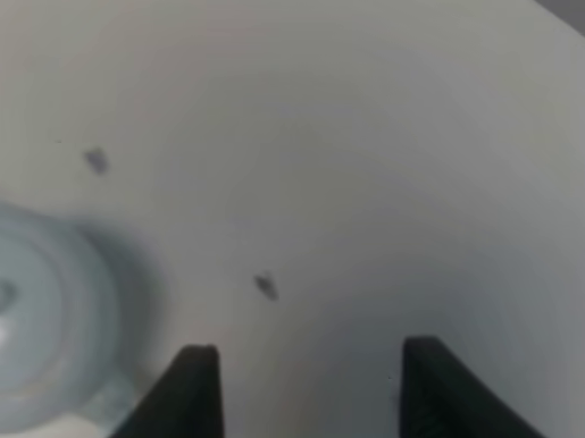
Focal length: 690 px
**Estimate how far from the lens pixel 524,118 is. Roughly is fine. Reply in plain English.**
Its depth is about 32 cm.

**Pixel 74,44 is how far from the camera? Roughly is fine. Reply in plain English.**
Looks like 29 cm.

**Pick the nearer of pixel 462,171 and pixel 50,422. Reply in plain English.**
Pixel 50,422 is the nearer one.

**Please report the distance between the lens and pixel 457,190. Roughly is fine. Reply in plain English.**
That's 31 cm.

**I'm wondering how far pixel 74,44 is from pixel 147,293. Roughly is fine. Reply in plain English.**
They're about 11 cm apart.

**How far does pixel 50,422 sit from pixel 462,171? Roughly is fine. Reply in plain English.**
That's roughly 20 cm.

**How far are pixel 524,118 and pixel 457,190 from each other? Roughly is fine. Reply in plain English.**
Somewhere around 5 cm.

**Pixel 147,293 — depth? Roughly is fine. Reply in plain English.**
27 cm or so.

